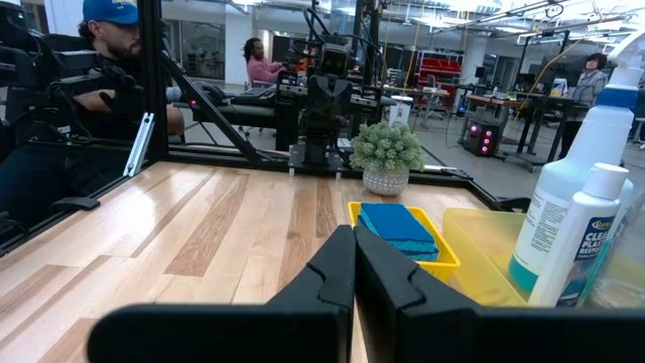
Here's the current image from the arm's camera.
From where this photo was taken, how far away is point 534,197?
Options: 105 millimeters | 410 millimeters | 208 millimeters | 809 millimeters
410 millimeters
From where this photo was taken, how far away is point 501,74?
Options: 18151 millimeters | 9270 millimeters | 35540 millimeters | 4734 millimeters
4734 millimeters
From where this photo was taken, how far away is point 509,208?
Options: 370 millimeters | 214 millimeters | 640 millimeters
640 millimeters
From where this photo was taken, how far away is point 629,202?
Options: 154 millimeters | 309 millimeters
309 millimeters
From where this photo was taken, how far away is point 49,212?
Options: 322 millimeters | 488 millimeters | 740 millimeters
488 millimeters
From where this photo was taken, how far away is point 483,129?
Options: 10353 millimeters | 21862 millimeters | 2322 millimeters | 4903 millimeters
4903 millimeters
